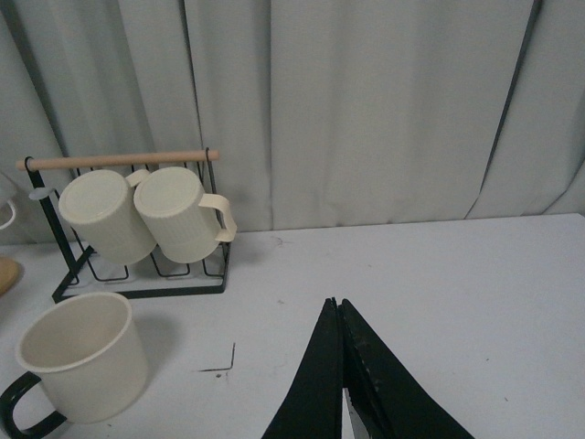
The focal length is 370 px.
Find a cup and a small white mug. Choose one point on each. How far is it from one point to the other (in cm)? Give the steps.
Cup: at (174, 205), depth ≈ 38.3 cm
Small white mug: at (96, 205), depth ≈ 37.7 cm
Gap in the image plane ≈ 7.9 cm
Depth gap = 38.3 - 37.7 = 0.6 cm
Straight-line distance = √(gap in the image plane² + depth gap²) = √(7.9² + 0.6²) = 7.9 cm
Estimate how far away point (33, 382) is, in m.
0.289
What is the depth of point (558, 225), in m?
0.613
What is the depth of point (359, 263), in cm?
53.2
